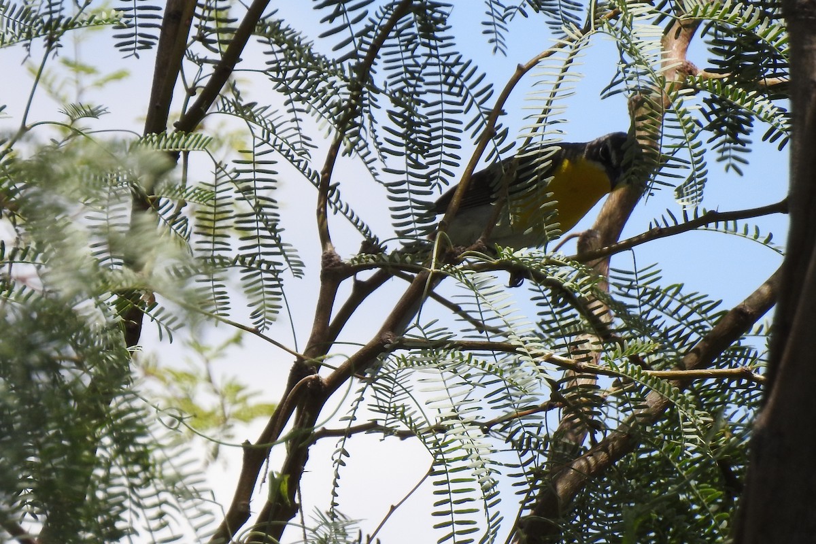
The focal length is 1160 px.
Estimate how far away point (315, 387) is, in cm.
78.5
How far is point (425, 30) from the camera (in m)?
0.77
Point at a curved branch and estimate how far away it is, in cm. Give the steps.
Pixel: (644, 416)
Endpoints: (522, 531), (779, 279)
Size in the image = √((779 − 522)² + (531 − 279)²) = 360 px
Physical size ≈ 22.2 cm
Distance = focal length × physical size / size in the image = 1160 × 22.2 / 360 = 71.5 cm
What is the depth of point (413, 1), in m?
0.77
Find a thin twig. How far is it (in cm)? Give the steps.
Pixel: (683, 229)
Endpoints: (570, 257), (786, 201)
Size in the image = √((786 − 570)² + (257 − 201)²) = 223 px
Physical size ≈ 14.0 cm
Distance = focal length × physical size / size in the image = 1160 × 14.0 / 223 = 72.8 cm
